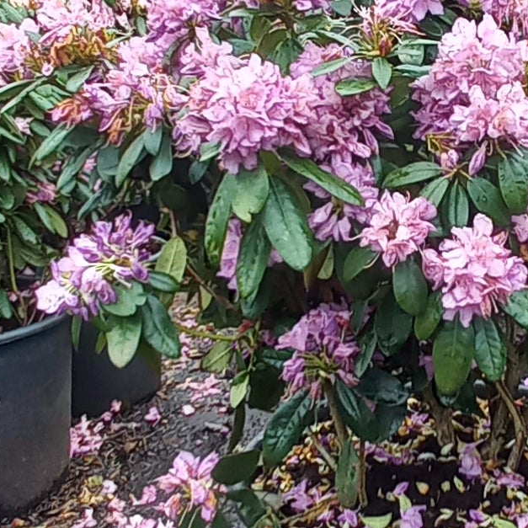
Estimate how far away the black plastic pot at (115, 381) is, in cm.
361.5
